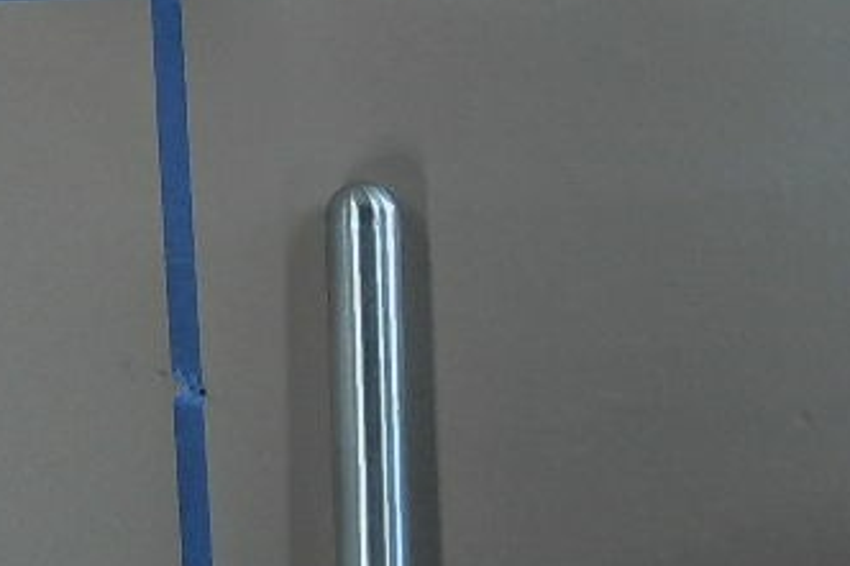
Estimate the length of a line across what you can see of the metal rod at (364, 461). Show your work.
Physical span ≈ 2.2 cm
Endpoints: (336, 462), (405, 460)
Span in pixels = √((405 − 336)² + (462 − 460)²) = 69 px
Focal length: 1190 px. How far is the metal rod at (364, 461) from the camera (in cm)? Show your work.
Distance = focal length × physical span / span in pixels = 1190 × 2.2 / 69 = 37.9 cm
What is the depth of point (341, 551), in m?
0.38
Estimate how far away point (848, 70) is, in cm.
40.1
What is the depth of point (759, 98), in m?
0.40
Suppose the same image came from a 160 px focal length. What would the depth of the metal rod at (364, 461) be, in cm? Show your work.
Distance = focal length × physical span / span in pixels = 160 × 2.2 / 69 = 5.1 cm
